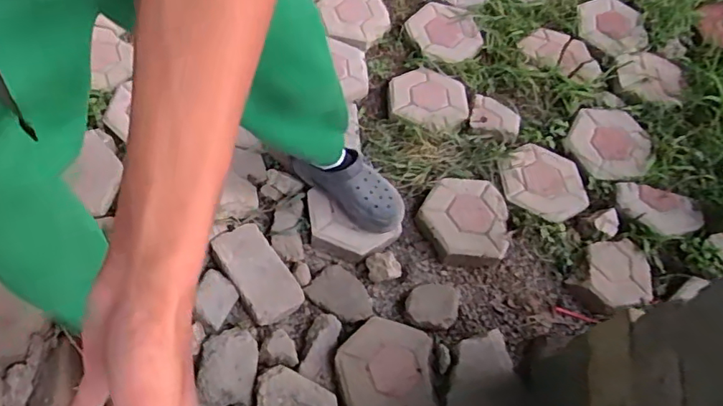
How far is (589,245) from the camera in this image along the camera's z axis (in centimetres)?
127.5

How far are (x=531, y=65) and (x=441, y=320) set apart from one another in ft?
2.490

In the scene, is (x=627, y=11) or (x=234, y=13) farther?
(x=627, y=11)

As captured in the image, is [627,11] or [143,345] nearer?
[143,345]

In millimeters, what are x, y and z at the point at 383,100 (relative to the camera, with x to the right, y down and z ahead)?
(53, -265, 1412)

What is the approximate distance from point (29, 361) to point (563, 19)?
155.1 cm

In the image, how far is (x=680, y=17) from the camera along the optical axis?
4.974 feet

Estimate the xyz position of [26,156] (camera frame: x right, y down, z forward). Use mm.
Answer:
(-319, -44, 489)

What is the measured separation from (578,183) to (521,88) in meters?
0.290

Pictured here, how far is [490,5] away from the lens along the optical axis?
1.540 m

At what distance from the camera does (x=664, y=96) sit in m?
1.481

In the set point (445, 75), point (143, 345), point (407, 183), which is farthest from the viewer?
point (445, 75)

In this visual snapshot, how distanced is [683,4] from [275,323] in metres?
1.366

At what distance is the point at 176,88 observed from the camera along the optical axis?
0.270m

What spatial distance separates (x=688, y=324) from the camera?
2.345 feet

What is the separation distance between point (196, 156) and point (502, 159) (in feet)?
3.624

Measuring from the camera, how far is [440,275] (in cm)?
117.3

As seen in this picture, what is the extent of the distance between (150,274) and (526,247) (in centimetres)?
107.0

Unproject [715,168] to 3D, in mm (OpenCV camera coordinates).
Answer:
(797, -79, 1318)

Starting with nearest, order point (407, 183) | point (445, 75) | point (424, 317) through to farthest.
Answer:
point (424, 317) → point (407, 183) → point (445, 75)

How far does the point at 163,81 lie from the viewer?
270 millimetres

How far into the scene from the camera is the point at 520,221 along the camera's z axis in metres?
1.232

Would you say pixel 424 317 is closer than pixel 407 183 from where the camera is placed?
Yes
